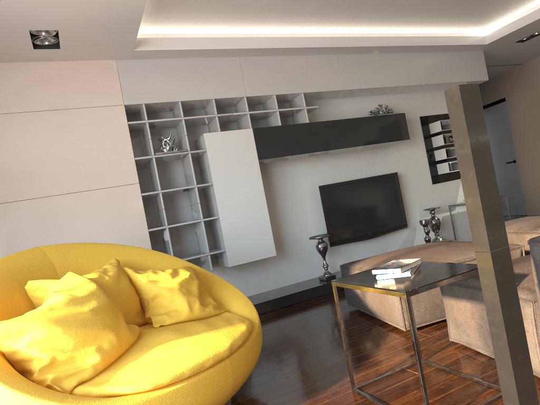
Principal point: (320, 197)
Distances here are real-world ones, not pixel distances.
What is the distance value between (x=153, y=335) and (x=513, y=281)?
66.7 inches

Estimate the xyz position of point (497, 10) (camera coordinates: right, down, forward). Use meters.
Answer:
(1.99, -2.12, 5.25)

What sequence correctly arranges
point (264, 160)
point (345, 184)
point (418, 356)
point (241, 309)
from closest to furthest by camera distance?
1. point (418, 356)
2. point (241, 309)
3. point (264, 160)
4. point (345, 184)

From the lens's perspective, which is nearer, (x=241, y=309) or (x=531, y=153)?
(x=241, y=309)

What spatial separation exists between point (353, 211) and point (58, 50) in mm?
3234

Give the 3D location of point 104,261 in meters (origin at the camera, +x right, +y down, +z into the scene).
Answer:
(-1.31, 0.38, 2.81)

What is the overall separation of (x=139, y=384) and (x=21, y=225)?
2.47 metres

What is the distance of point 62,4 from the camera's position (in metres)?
2.97

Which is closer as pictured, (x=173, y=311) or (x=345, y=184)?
(x=173, y=311)

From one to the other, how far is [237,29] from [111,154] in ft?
5.36

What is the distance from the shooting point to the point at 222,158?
4425 millimetres

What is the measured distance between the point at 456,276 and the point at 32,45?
353 centimetres

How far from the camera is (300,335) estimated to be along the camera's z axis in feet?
11.3

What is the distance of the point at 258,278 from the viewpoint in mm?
4882

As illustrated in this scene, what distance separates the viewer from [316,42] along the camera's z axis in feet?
15.6

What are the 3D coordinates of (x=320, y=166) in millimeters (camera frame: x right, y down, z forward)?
(-1, -363, 5340)

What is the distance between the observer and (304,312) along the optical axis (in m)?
4.14

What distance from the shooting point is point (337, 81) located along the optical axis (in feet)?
16.7

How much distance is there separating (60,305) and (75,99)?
2437 millimetres

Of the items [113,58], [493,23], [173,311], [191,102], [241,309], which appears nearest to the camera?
[173,311]

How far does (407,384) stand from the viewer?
7.44 feet

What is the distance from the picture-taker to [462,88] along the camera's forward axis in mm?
1586

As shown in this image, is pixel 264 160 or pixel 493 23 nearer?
pixel 264 160
